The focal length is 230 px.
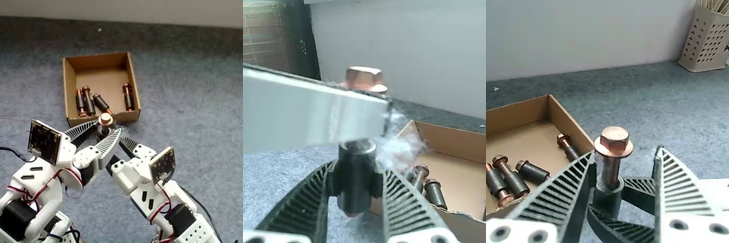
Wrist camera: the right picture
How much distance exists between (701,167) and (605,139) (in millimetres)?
316

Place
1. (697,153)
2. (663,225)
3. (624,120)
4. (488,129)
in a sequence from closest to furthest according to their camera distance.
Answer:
(663,225) < (488,129) < (697,153) < (624,120)

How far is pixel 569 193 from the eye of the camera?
96 millimetres

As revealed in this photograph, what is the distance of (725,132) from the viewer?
460 mm

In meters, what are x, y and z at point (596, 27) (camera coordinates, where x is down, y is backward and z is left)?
(-0.202, -0.493, 0.024)

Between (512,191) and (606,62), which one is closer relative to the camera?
(512,191)

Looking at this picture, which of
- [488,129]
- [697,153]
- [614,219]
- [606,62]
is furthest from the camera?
[606,62]

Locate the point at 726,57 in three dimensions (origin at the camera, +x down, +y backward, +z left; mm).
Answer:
(-184, -662, -344)

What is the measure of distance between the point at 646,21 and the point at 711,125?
28.2cm

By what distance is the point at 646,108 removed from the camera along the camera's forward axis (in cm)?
47.9

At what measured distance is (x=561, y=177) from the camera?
4.17 inches

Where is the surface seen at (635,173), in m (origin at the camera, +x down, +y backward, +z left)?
(0.080, -0.347, -0.042)

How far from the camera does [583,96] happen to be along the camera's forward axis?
473 mm

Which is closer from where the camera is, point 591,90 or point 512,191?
point 512,191

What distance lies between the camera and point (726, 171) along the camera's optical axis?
14.97 inches

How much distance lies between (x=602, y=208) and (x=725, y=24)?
59.7 centimetres

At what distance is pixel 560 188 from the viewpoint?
0.099m

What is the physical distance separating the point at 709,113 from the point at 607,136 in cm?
45.1

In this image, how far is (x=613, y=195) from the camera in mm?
134

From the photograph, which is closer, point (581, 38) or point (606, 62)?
point (581, 38)

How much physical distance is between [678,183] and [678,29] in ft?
1.963

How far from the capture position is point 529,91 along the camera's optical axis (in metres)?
0.458

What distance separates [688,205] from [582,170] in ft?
0.174
